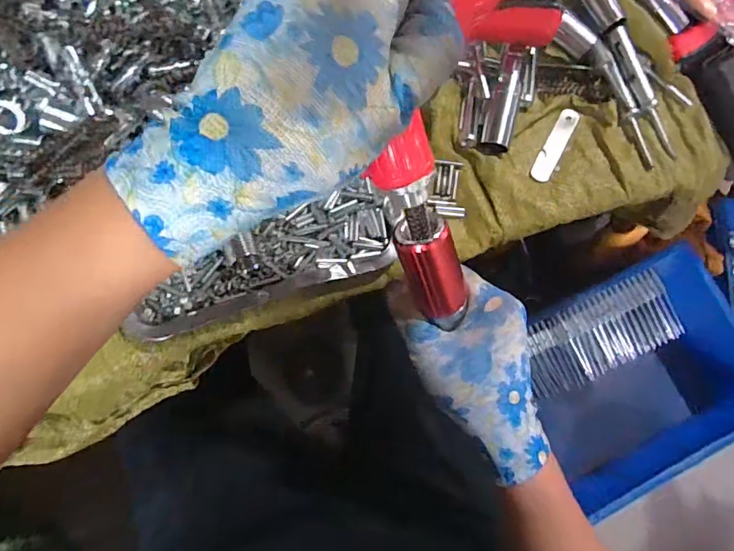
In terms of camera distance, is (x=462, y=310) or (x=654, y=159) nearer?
(x=462, y=310)

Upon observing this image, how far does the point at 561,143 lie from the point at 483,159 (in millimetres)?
84

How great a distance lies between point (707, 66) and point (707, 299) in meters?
0.461

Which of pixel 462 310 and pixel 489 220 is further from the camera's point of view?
pixel 489 220

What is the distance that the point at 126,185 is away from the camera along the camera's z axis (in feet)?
0.550

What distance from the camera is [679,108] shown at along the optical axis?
0.463m

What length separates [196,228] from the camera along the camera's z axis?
16.8 centimetres

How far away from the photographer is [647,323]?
85.1 centimetres

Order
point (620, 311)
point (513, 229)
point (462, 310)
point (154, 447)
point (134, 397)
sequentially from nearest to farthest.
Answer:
point (462, 310) < point (513, 229) < point (134, 397) < point (154, 447) < point (620, 311)

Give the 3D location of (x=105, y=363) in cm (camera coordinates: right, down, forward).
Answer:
(-22.4, 7.5, 42.0)

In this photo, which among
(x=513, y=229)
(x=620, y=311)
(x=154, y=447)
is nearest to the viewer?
(x=513, y=229)

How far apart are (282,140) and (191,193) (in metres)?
0.036

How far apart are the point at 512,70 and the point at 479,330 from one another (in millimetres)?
282

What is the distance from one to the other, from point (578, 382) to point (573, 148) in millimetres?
540

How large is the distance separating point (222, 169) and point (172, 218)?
0.024 meters

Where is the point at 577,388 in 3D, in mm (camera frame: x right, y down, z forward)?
(381, 203, 860)

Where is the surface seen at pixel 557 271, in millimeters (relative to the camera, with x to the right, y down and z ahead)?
(336, -7, 834)

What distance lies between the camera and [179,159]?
163 mm

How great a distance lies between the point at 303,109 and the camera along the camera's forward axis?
16.1 cm

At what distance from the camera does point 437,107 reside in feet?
1.465

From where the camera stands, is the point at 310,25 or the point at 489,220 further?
the point at 489,220

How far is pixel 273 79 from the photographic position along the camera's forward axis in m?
0.160

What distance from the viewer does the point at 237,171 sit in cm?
16.3
